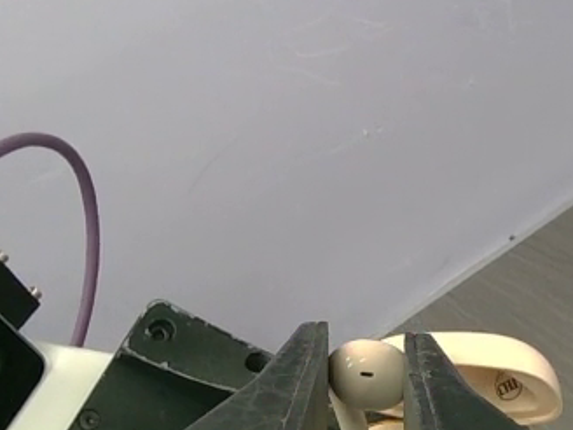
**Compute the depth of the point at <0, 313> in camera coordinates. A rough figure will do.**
22 cm.

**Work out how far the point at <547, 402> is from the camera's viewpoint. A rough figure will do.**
14 cm.

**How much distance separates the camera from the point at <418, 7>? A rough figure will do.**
67 cm.

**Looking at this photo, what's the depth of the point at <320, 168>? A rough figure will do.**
69 cm.

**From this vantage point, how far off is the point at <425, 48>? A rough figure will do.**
69 cm.

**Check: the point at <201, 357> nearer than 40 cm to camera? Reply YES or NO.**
YES.

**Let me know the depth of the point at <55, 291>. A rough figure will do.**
64 cm.

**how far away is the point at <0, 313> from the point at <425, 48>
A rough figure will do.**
56 cm.

